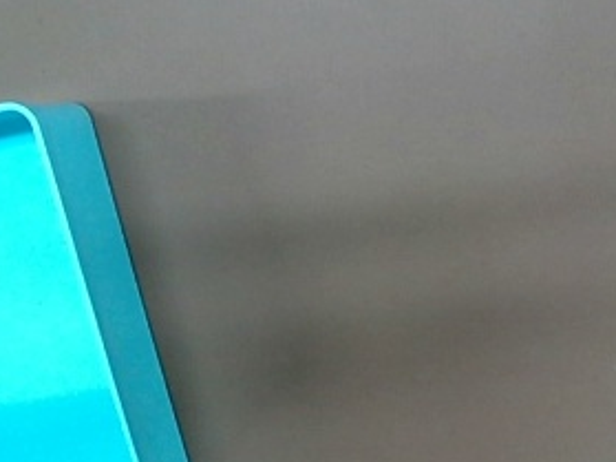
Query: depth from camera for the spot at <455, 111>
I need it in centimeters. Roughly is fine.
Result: 54 cm
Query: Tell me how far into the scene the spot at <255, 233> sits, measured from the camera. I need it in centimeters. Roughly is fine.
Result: 57 cm
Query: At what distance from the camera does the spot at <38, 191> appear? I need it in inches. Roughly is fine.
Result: 23 in
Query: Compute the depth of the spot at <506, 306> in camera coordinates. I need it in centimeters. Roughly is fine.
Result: 57 cm
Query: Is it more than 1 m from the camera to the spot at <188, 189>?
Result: no
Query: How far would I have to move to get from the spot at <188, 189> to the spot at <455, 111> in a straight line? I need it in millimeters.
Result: 180 mm
